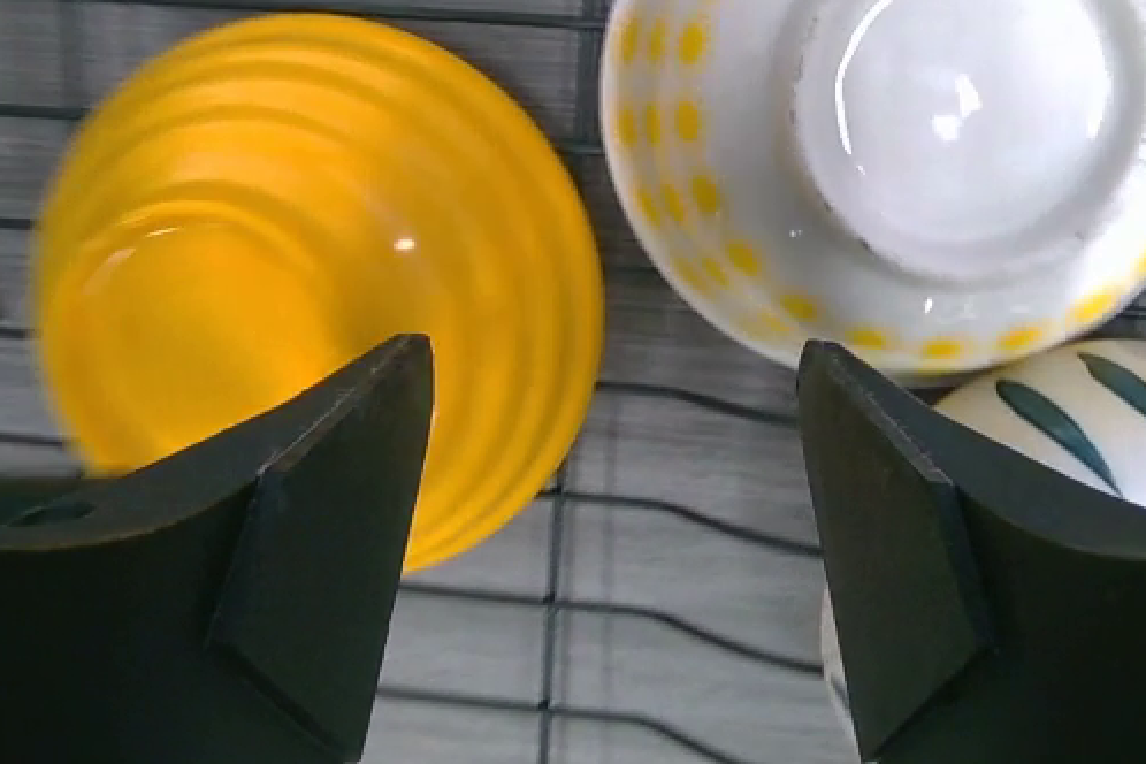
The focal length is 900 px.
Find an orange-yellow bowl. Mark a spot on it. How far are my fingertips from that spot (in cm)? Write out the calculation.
Where the fingertips would meet: at (610, 365), depth ≈ 14.9 cm
Orange-yellow bowl: at (298, 189), depth ≈ 16.5 cm
Forward = object depth - fingertip depth = 16.5 - 14.9 = 1.6 cm
Right of the fingertips ≈ -5.8 cm
Down from the fingertips ≈ -3.0 cm
Total distance = sqrt(forward^2 + right^2 + down^2) = sqrt(1.6^2 + (-5.8)^2 + (-3.0)^2) = 6.7 cm
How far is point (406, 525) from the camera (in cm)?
13.3
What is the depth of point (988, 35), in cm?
14.0
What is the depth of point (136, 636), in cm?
6.1
